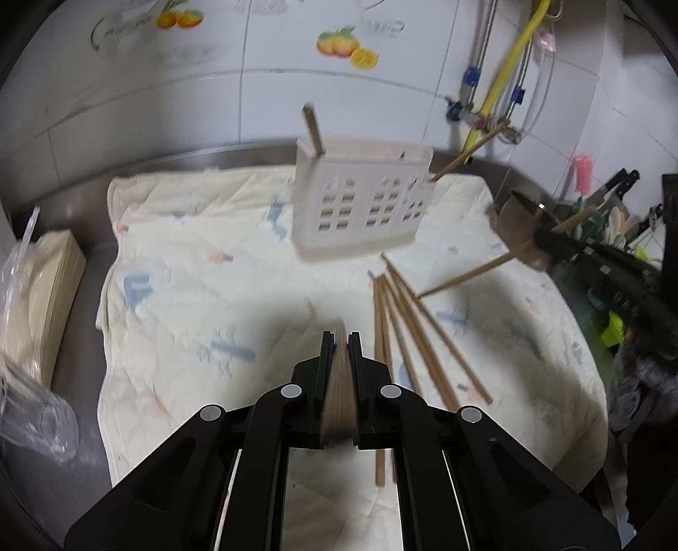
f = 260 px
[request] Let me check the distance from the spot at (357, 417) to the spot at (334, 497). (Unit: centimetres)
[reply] 16.2 centimetres.
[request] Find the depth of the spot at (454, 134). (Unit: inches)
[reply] 17.8 inches.
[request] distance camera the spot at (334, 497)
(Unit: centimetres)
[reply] 15.2 centimetres.
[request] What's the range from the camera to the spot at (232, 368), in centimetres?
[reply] 21.9 centimetres.
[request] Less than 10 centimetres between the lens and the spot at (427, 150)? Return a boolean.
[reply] False
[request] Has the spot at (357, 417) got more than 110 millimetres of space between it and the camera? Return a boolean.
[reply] False
